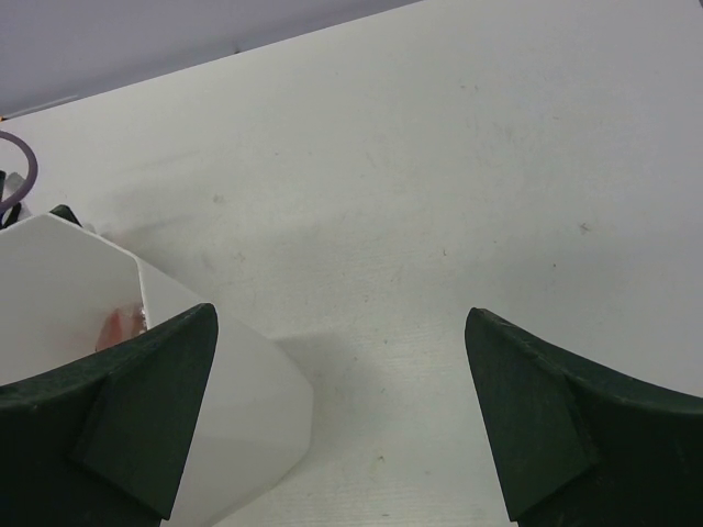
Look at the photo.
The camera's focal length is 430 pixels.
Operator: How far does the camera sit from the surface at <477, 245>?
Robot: approx. 46.7 cm
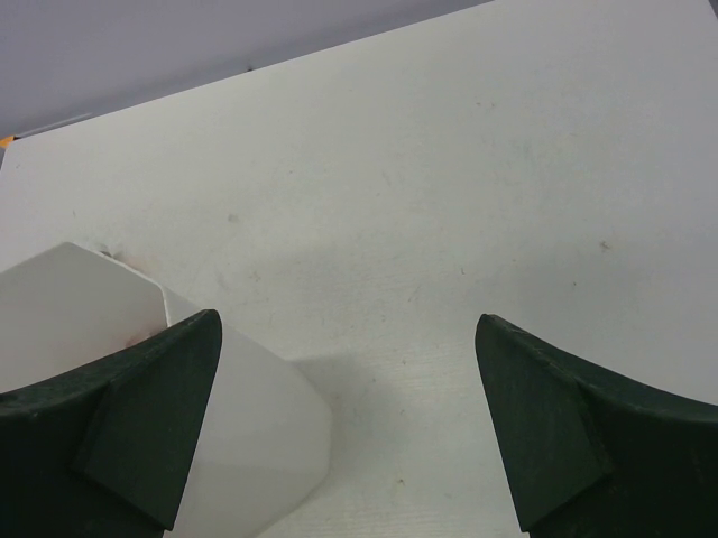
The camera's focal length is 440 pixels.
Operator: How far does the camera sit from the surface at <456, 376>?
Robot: approx. 44.3 cm
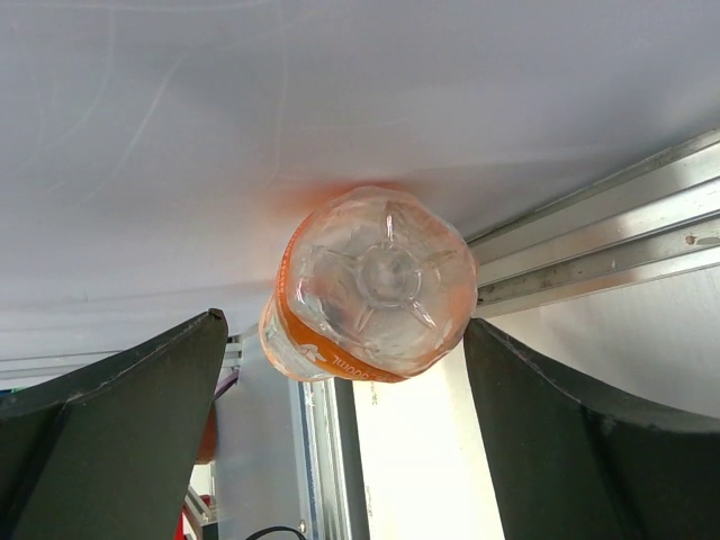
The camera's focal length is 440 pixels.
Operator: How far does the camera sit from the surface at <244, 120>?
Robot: approx. 10.2 cm
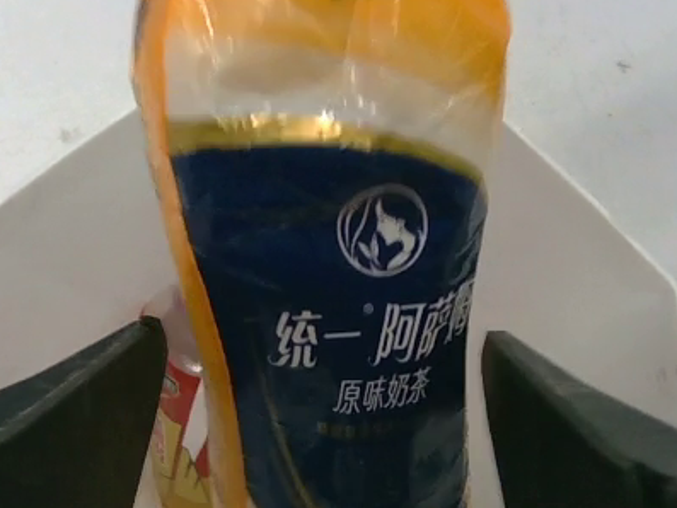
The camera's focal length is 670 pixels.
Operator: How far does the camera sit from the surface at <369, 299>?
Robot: approx. 10.8 cm
